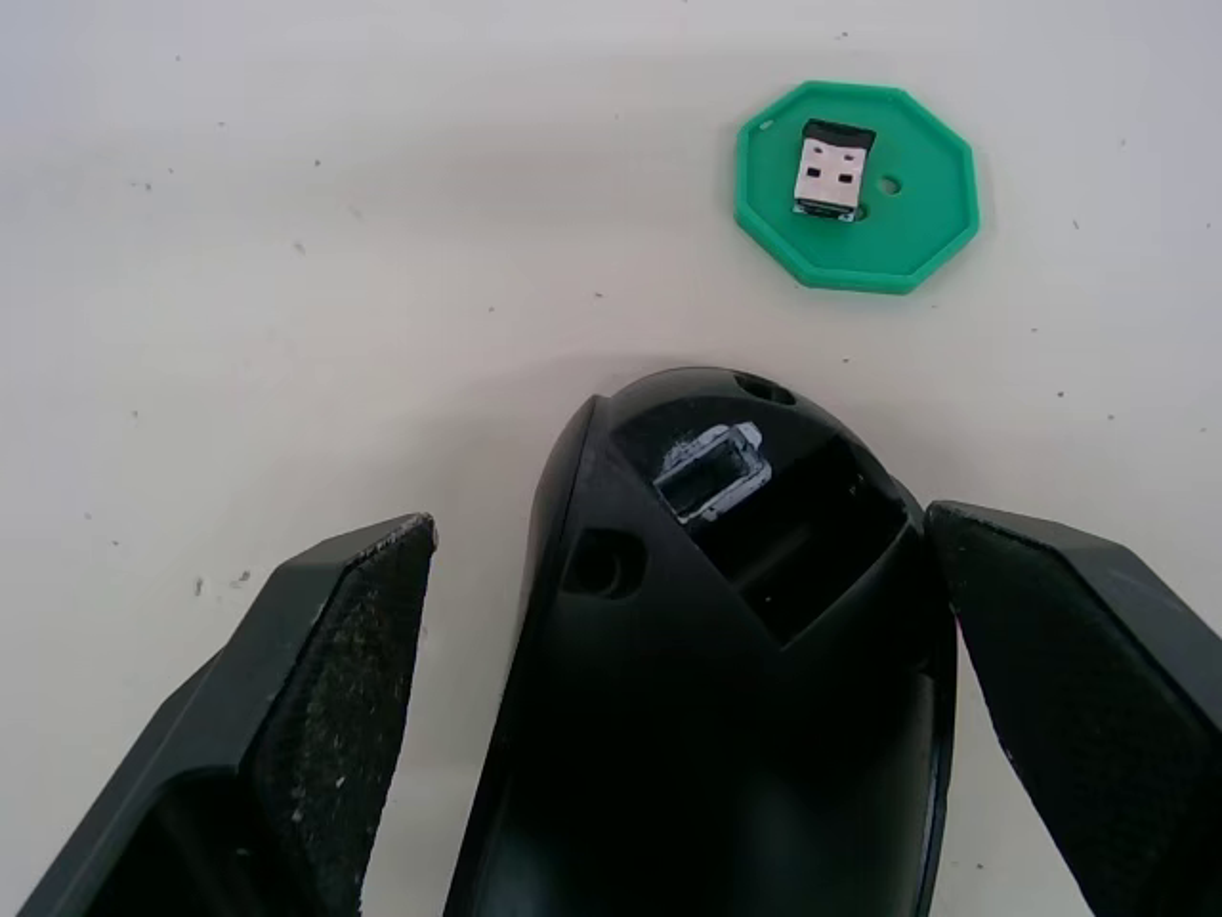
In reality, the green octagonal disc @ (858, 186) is 44 mm wide.
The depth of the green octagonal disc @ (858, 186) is 136 mm.
